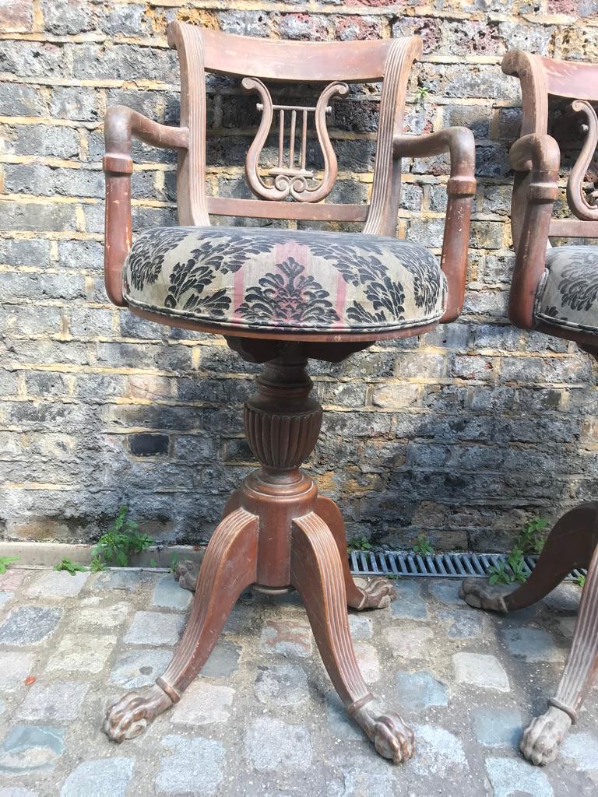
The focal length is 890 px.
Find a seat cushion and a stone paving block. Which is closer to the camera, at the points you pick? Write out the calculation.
Seat cushion: at (284, 279), depth ≈ 113.5 cm
Stone paving block: at (53, 701), depth ≈ 141.6 cm
Depths: 113.5 < 141.6
Answer: seat cushion
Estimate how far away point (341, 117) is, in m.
1.695
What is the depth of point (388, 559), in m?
1.885
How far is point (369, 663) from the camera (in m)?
1.542
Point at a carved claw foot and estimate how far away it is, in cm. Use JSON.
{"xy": [135, 713], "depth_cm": 135.3}
